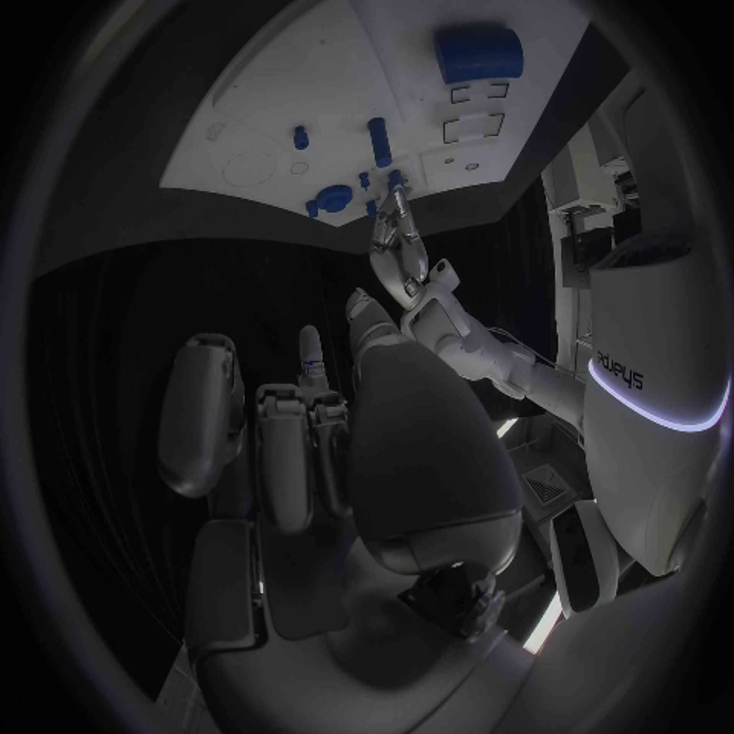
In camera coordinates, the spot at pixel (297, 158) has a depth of 19 cm.
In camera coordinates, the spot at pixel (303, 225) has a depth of 40 cm.
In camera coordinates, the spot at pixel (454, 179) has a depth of 29 cm.
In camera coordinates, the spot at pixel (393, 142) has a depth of 19 cm.
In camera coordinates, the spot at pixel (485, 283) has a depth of 113 cm.
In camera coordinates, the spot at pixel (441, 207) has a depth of 44 cm.
